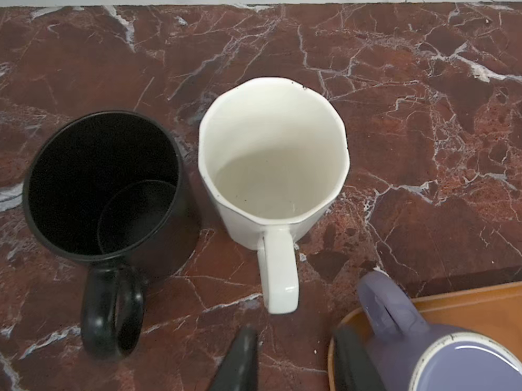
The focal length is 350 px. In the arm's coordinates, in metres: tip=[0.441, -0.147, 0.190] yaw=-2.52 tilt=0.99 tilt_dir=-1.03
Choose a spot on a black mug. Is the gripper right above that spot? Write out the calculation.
Black mug: pixel (105, 179)
Spot straight below the gripper: (259, 357)
Error right in the picture ~ -0.118 m
Error up in the picture ~ 0.104 m
Picture right, in the arm's axes = (cos(yaw), sin(yaw)) = (cos(-2.52), sin(-2.52)) = (-0.813, -0.582)
Picture up, in the arm's axes = (-sin(yaw), cos(yaw)) = (0.582, -0.813)
Move = error right * picture right + error up * picture up = -0.118 * (-0.813, -0.582) + 0.104 * (0.582, -0.813) = (0.156, -0.016) m
Goal = tip + move = (0.441, -0.147) + (0.156, -0.016) = (0.597, -0.163) m
Distance to move = sqrt(0.156**2 + (-0.016)**2) = 0.157 m
Lined up (within 0.02 m)? 0.157 >= 0.02, so no
